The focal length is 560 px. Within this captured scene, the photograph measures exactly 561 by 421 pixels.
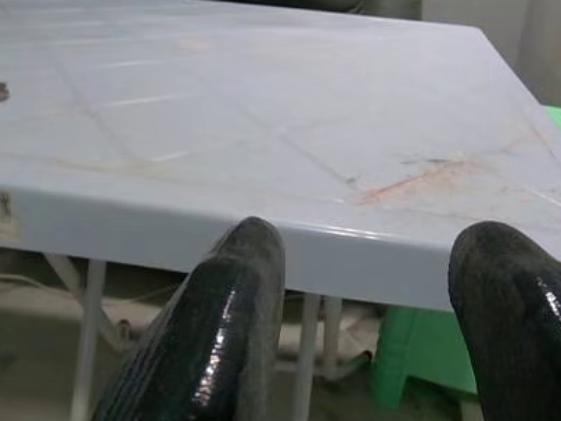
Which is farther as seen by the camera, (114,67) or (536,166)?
(114,67)

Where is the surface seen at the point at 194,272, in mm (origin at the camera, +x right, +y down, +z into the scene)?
(-11, 8, 75)

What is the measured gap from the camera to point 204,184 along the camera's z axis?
0.31 meters

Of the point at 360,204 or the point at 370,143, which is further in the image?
the point at 370,143

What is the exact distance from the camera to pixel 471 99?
1.682ft

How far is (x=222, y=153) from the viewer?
35.7cm

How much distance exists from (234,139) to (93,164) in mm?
92

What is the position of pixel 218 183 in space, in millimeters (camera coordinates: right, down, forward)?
(-34, -15, 317)

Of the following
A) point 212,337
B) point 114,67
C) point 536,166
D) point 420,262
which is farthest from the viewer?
point 114,67

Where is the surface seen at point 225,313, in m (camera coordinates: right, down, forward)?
(-0.006, 0.012, 0.067)

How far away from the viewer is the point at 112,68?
52.4 cm

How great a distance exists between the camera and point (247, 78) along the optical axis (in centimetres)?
52.6

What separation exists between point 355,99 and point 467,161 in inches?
5.88

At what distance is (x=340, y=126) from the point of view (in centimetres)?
41.5

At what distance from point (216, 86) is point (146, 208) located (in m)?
0.23

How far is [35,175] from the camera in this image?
0.31 meters

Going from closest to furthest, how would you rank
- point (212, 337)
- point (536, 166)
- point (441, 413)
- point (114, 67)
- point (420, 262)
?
point (212, 337) < point (420, 262) < point (536, 166) < point (114, 67) < point (441, 413)

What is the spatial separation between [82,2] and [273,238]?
0.87 m

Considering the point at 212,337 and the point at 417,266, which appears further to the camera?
the point at 417,266

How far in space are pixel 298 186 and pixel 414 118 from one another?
0.562 feet

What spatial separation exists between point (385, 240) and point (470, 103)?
0.28 m

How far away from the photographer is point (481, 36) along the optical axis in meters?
0.82

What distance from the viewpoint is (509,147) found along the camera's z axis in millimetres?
394
